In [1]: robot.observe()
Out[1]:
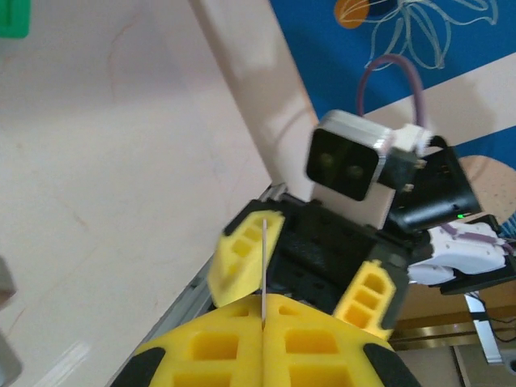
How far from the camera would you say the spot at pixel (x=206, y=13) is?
66.0 centimetres.
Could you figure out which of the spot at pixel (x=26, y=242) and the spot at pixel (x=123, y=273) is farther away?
The spot at pixel (x=123, y=273).
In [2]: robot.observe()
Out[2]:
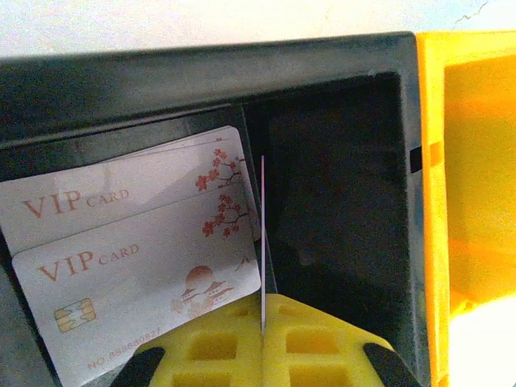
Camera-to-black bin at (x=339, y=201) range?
11.2 centimetres.
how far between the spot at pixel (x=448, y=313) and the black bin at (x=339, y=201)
5.5 centimetres.
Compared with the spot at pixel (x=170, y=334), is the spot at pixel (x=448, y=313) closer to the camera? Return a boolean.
False
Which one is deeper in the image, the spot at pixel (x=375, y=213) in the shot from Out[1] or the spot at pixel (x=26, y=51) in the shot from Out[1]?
The spot at pixel (x=26, y=51) in the shot from Out[1].
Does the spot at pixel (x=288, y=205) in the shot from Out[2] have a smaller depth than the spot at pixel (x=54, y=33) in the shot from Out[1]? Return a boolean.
True
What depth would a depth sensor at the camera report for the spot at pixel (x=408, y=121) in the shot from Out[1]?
62.7 centimetres.
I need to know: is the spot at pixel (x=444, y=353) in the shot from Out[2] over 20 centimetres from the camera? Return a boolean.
False
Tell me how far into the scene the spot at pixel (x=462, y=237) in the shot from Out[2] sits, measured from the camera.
20.1 centimetres.
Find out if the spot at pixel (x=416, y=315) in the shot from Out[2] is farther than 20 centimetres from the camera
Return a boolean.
False
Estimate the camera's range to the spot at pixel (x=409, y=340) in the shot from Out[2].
10.5 centimetres.
